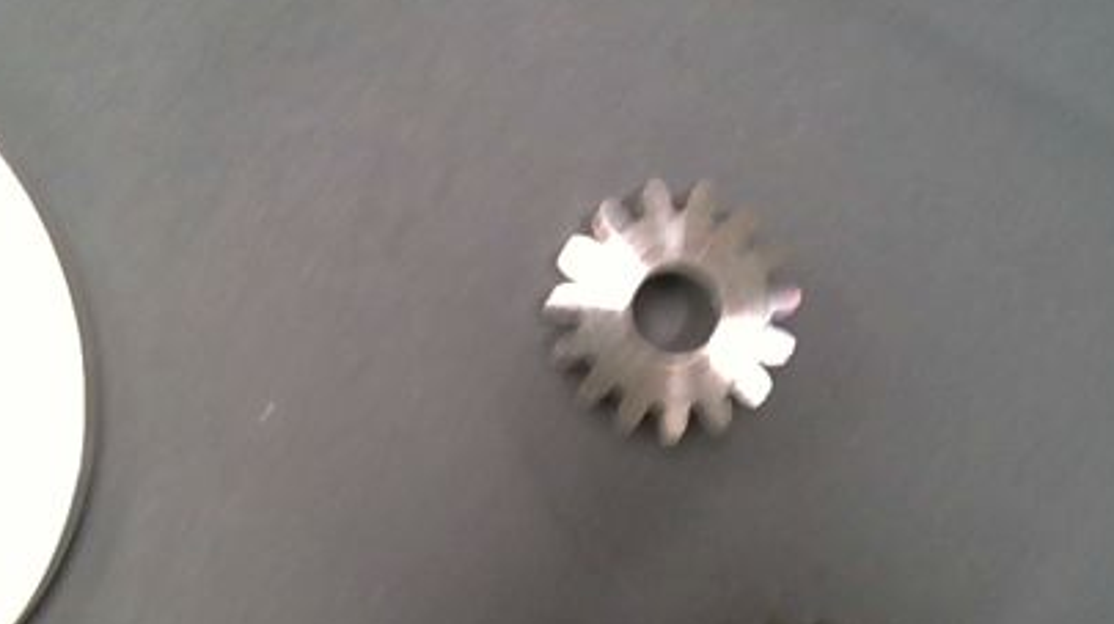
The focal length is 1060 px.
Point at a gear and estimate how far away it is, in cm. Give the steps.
Pixel: (689, 246)
Edge pixels: (601, 208), (730, 403)
Span in pixels = √((730 − 601)² + (403 − 208)²) = 234 px
Actual span ≈ 4.3 cm
Depth = focal length × actual span / span in pixels = 1060 × 4.3 / 234 = 19.5 cm
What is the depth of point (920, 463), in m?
0.210
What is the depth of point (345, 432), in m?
0.202
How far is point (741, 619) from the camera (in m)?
0.212
